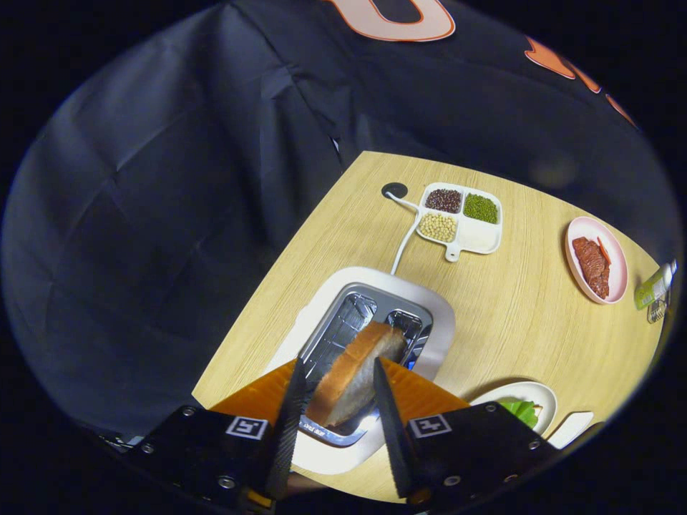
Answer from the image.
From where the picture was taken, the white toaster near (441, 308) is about 6.7 inches away.
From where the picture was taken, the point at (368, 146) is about 33.1 inches away.
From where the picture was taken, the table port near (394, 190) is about 19.3 inches away.
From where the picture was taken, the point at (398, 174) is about 20.4 inches away.
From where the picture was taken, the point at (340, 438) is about 4.9 inches away.
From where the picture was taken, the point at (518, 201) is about 15.3 inches away.
